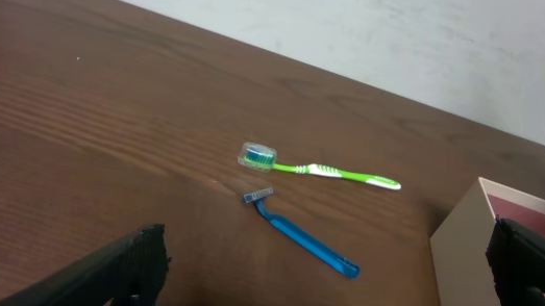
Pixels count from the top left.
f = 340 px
Which horizontal and vertical shift centers the end effector on the blue razor? A rough figure will do. Answer: Adjust 14 mm to the right and 159 mm down.
How far ahead of your fingertips is the blue razor, counting only the way the gripper faces? A rough figure will do. Answer: 129 mm ahead.
What's the spacing between the jaw tips and the green toothbrush? A rough figure will do. Answer: I'd put it at 254 mm.
